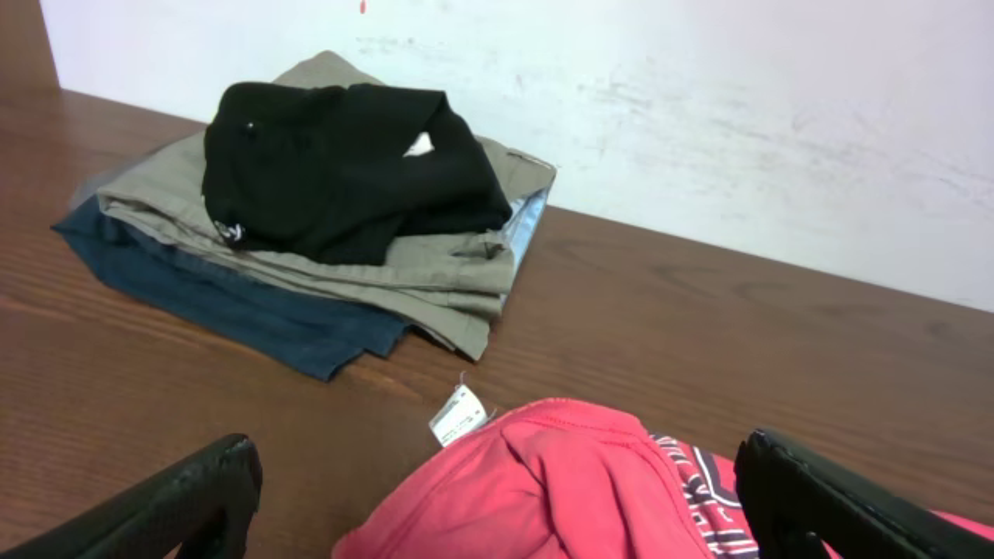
Input: Give me the range from the camera to the cloth @ <316, 188>. No need to be exact.
Output: 330 mm
Input: Based on this wrist cam shot, is the cloth @ <316, 188> left of where the TCP is now?
Output: Yes
